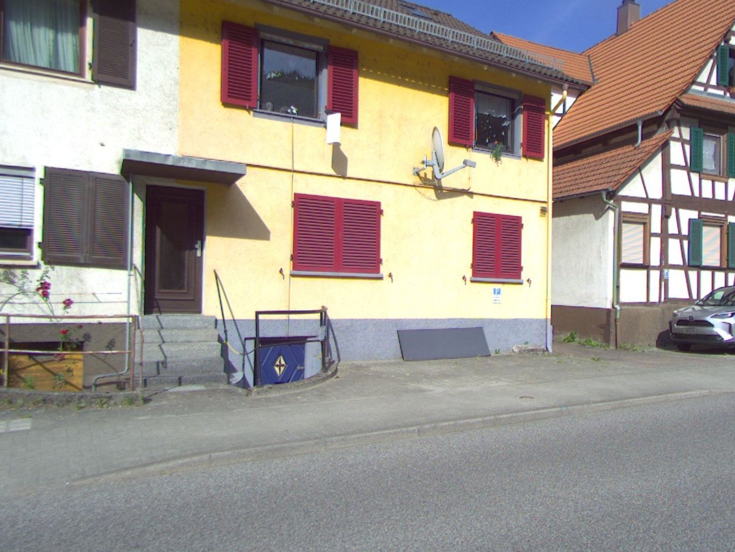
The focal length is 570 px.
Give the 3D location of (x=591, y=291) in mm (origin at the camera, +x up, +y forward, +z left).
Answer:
(-387, 14335, -5775)

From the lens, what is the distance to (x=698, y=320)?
12.7 meters

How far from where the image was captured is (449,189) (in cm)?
1104

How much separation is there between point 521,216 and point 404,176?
287cm

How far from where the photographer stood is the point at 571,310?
14933 millimetres

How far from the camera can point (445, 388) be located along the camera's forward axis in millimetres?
7572

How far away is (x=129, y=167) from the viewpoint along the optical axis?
8368 millimetres

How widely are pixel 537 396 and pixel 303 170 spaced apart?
209 inches

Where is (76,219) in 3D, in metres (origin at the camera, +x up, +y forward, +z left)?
(0.77, 8.19, 4.07)

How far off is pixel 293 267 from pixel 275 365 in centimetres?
165

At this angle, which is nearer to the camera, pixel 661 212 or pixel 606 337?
pixel 606 337

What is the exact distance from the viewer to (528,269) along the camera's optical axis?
1190cm

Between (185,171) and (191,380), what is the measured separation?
2.91 m

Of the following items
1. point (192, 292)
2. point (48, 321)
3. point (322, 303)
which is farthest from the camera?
point (322, 303)

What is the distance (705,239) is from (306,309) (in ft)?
39.6

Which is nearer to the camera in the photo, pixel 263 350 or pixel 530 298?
pixel 263 350

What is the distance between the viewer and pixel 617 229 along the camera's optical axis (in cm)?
1416

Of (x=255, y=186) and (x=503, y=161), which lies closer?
(x=255, y=186)

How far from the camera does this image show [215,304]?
29.9 ft

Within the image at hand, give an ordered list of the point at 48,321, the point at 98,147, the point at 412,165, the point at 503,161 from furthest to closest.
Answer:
the point at 503,161, the point at 412,165, the point at 98,147, the point at 48,321

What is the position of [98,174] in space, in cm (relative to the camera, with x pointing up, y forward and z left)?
(139, 838, 386)

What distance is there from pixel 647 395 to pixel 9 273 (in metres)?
8.69

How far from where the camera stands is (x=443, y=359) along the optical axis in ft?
33.4
